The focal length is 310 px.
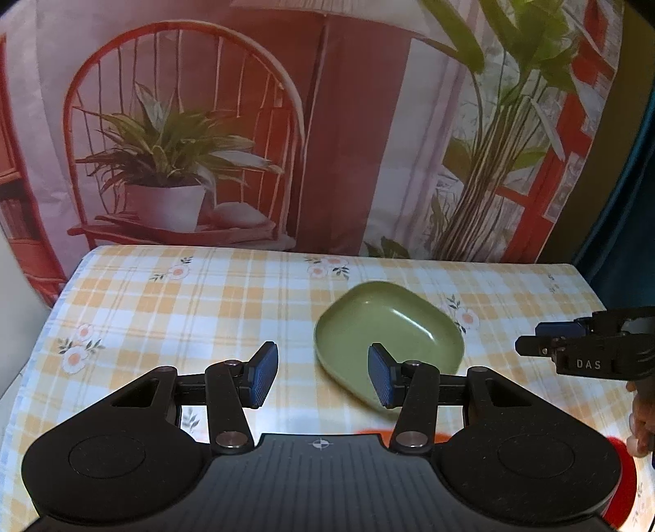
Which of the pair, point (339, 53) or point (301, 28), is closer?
point (301, 28)

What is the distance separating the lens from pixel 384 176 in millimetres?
439

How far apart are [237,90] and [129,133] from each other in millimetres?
182

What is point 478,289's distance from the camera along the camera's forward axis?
422 mm

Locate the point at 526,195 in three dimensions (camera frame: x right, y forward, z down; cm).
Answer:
(36.6, 44.4, -14.4)

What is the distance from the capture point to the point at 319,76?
329 mm

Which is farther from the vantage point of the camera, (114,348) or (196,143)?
(196,143)

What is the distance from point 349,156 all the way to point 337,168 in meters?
0.03

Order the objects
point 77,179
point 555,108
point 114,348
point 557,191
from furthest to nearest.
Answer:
point 557,191
point 77,179
point 555,108
point 114,348

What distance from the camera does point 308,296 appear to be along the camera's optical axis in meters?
0.37

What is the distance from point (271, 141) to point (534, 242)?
53.2 cm

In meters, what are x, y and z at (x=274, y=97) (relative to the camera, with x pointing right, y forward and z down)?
(-0.061, 0.346, -0.232)

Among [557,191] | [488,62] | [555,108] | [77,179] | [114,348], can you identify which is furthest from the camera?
[557,191]

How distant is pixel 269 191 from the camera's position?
1.481 ft

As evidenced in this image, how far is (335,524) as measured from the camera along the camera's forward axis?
0.122ft

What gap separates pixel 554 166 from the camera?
403mm

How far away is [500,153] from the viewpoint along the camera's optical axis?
0.39 m

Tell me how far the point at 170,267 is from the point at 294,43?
33.5 cm

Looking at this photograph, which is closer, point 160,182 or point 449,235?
point 160,182

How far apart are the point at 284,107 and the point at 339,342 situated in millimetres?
302

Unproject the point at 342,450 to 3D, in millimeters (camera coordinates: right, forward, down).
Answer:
(4, 56, 36)

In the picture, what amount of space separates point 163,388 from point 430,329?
0.32 m

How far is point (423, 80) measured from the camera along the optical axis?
331 mm
